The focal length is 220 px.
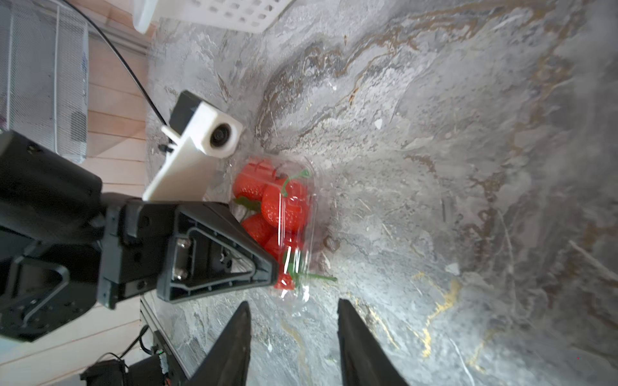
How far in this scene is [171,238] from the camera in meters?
0.154

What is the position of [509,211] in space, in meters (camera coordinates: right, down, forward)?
(0.096, 0.009, 0.097)

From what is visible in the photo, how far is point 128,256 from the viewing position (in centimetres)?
13.8

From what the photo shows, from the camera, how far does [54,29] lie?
0.511 meters

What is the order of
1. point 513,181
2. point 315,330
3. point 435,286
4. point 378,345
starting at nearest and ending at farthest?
point 378,345, point 513,181, point 435,286, point 315,330

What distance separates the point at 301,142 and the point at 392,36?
0.307 feet

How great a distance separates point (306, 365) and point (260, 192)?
0.142 meters

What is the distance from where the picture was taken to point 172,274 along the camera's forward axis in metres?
0.151

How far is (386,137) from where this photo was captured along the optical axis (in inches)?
5.40

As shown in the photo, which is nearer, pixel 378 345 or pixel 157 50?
pixel 378 345

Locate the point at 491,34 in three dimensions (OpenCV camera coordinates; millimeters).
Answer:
(92, -69, 102)

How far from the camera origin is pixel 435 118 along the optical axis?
0.118 m

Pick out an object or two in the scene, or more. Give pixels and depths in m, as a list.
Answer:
- strawberries [284,206]: 0.162 m
- container [312,187]: 0.180 m

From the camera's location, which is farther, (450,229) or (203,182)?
(203,182)

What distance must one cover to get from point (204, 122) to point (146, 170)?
0.590 meters

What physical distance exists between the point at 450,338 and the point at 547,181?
0.270 ft

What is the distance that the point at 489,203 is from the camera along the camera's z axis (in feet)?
0.334

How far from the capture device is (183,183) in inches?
6.87
